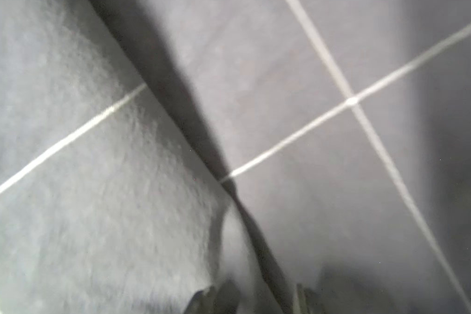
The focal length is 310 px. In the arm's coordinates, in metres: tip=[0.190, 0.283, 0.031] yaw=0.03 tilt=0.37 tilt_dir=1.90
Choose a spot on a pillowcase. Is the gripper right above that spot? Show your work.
Pillowcase: at (435, 29)
Spot straight below the gripper: (252, 299)
Gap right in the picture ≈ 0.052 m
Gap up in the picture ≈ 0.075 m
Picture right, in the arm's axes = (cos(yaw), sin(yaw)) = (cos(0.03), sin(0.03)) = (1.000, 0.030)
Picture up, in the arm's axes = (-sin(yaw), cos(yaw)) = (-0.030, 1.000)
Move = gap right × picture right + gap up × picture up = 0.052 × (1.000, 0.030) + 0.075 × (-0.030, 1.000) = (0.050, 0.077) m
New position = tip + move = (0.190, 0.283) + (0.050, 0.077) = (0.240, 0.360) m
Distance to move = √(0.050² + 0.077²) = 0.092 m
Lined up (within 0.02 m)? 0.092 ≥ 0.02, so no
